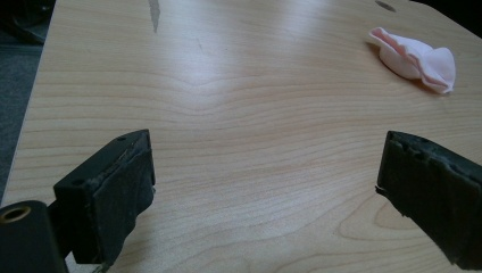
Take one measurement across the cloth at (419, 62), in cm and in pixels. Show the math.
Physical size: about 10.0 cm
Edge pixels: (379, 50), (455, 74)
Apparent size = sqrt((455 - 379)^2 + (74 - 50)^2) = 80 px
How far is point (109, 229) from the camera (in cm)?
6.5
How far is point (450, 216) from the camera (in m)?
0.07
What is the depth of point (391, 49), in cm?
28.5
